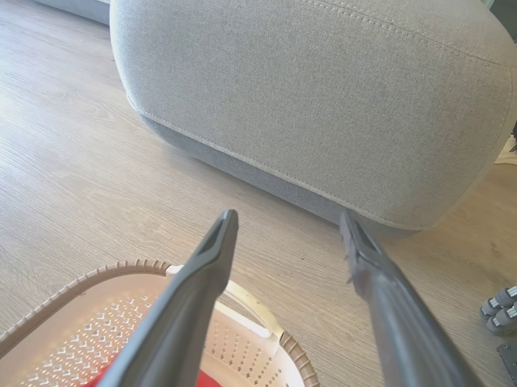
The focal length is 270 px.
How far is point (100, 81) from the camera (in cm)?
70.5
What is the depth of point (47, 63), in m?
0.72
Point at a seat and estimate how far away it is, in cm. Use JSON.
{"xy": [320, 97], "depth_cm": 30.6}
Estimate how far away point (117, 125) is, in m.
0.59
